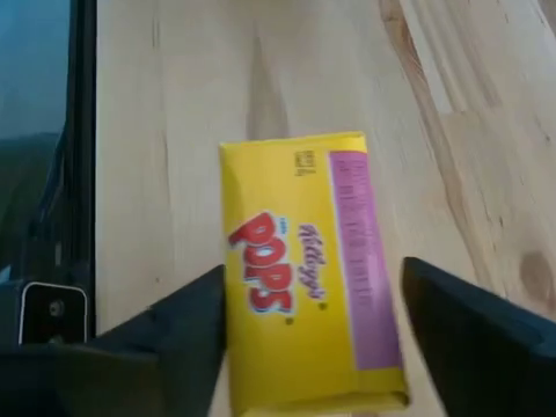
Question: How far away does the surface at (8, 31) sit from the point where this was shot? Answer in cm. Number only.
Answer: 31

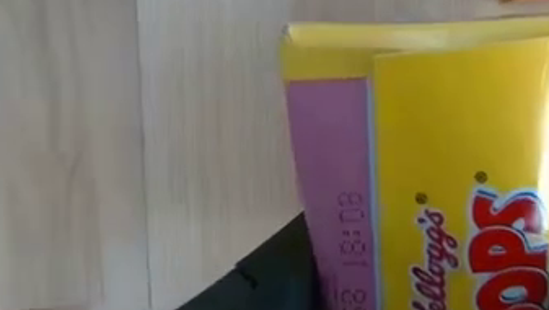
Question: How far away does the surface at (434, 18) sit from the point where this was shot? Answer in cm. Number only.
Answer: 20

